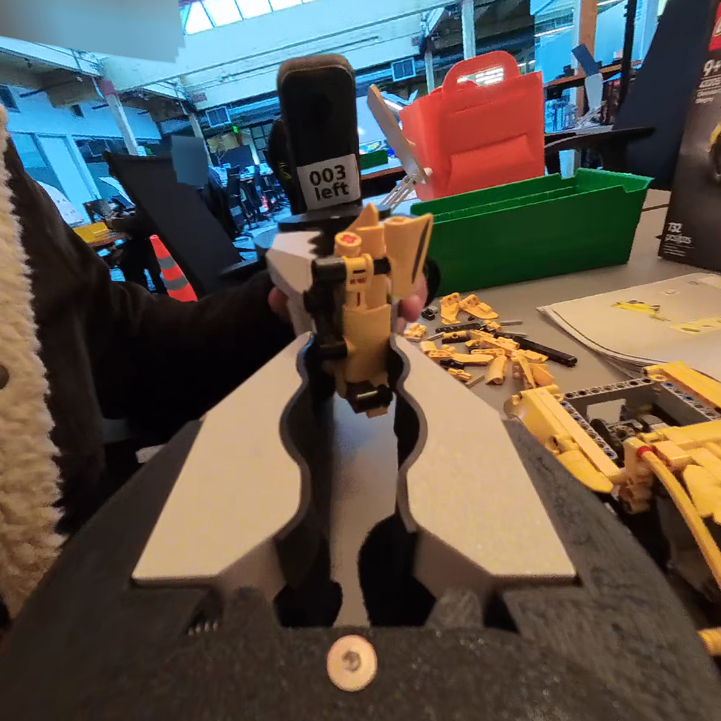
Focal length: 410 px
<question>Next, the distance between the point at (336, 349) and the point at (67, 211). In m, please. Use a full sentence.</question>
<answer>The Euclidean distance from the point at (336, 349) to the point at (67, 211) measures 4.21 m.</answer>
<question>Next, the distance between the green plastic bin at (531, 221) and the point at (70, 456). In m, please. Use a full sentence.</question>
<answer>The Euclidean distance from the green plastic bin at (531, 221) to the point at (70, 456) measures 0.54 m.</answer>
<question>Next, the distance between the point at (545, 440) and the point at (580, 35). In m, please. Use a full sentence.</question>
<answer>The Euclidean distance from the point at (545, 440) to the point at (580, 35) measures 5.85 m.</answer>
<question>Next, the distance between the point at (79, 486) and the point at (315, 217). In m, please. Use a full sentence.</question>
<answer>The Euclidean distance from the point at (79, 486) to the point at (315, 217) measures 0.24 m.</answer>
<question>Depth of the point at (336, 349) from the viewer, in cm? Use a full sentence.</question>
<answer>The distance between the lens and the point at (336, 349) is 12 cm.</answer>
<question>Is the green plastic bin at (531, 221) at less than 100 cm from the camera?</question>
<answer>Yes</answer>
